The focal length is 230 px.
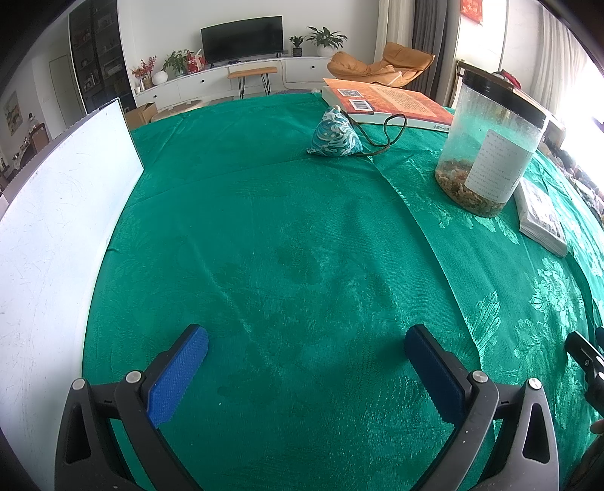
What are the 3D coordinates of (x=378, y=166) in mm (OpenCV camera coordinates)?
(67, -86, 198)

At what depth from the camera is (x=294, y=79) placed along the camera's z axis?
1.932 metres

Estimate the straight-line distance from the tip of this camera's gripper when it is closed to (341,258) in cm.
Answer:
4.2

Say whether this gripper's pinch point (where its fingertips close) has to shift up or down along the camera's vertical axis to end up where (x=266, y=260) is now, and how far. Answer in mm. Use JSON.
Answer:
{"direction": "up", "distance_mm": 34}

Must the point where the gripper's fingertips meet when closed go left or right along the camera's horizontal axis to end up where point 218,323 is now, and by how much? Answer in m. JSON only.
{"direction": "left", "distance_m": 0.046}

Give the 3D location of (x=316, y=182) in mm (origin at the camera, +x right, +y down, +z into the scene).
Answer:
(9, -62, 182)

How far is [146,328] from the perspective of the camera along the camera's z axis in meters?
0.110

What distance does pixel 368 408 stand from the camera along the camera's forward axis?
8.9cm

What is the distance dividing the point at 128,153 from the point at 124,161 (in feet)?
0.051

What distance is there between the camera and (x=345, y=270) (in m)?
0.133

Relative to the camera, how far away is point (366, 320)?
11.6cm

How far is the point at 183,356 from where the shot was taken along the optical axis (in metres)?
0.082

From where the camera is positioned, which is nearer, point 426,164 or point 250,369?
point 250,369

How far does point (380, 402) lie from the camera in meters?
0.091

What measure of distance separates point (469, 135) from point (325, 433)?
0.215 metres

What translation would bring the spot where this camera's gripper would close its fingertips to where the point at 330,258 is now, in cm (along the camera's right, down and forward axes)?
(1.5, -3.5, 0.8)

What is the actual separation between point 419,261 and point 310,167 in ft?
0.399

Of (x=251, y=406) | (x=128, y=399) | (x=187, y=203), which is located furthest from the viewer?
(x=187, y=203)

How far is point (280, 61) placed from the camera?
5.751 ft

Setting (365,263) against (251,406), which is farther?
(365,263)

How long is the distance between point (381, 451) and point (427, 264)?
0.368 ft

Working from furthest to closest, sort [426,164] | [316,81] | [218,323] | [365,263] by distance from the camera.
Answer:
1. [316,81]
2. [426,164]
3. [365,263]
4. [218,323]

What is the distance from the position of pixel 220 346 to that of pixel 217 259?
56mm

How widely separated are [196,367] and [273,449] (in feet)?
0.172

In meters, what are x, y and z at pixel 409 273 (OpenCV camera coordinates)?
(0.063, 0.008, 0.132)

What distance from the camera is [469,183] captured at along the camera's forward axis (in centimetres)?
15.2

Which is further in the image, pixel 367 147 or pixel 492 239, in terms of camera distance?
pixel 367 147
